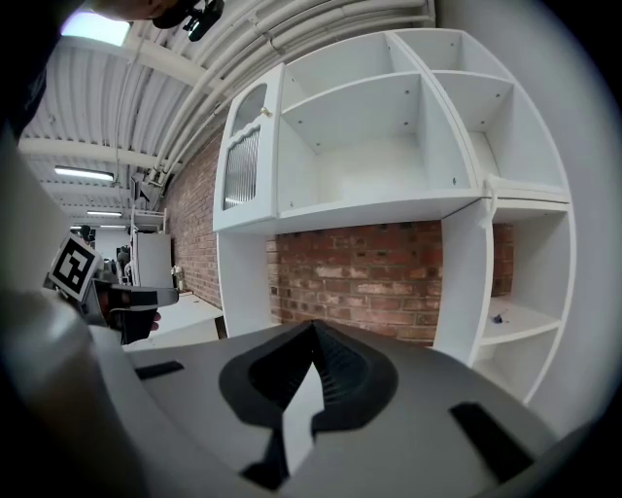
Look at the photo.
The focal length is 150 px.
<question>Tell me the distance from the viewpoint to pixel [265, 155].</question>
<answer>Approximately 33.6 cm</answer>
<question>Say the depth of pixel [321, 347].</question>
<answer>Approximately 9.1 cm</answer>
<question>what depth is pixel [356, 216] at</question>
<answer>Approximately 34.8 cm</answer>
<question>How far apart are pixel [265, 155] and pixel [321, 347] in real space, point to point?</question>
<answer>Approximately 41.6 cm</answer>
<question>From this vantage point, how far off is pixel [231, 128]?</question>
<answer>Approximately 44.1 cm</answer>
<question>Distance from camera to pixel [204, 225] minus distance to pixel [309, 297]: what is it?</question>
<answer>Approximately 51.4 cm</answer>
<question>How much is the distance from pixel [231, 128] to pixel [204, 225]?</question>
<answer>Approximately 104.0 cm</answer>
